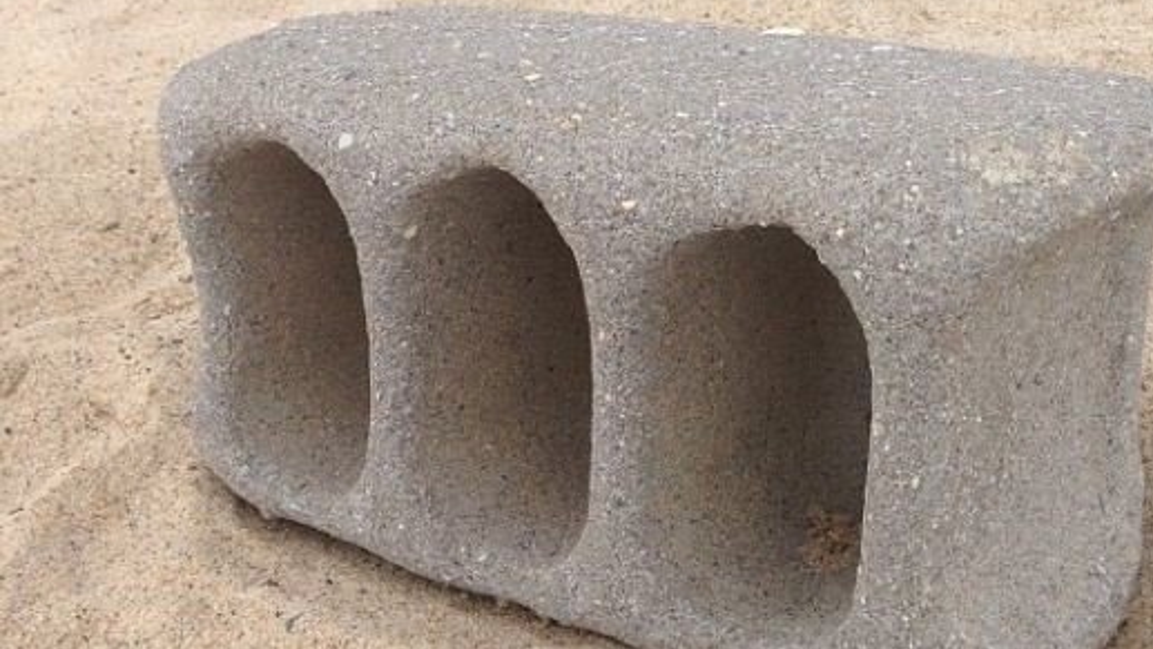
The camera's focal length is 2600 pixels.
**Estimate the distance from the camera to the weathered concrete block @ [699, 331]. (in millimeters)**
894

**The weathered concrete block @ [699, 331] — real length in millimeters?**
340

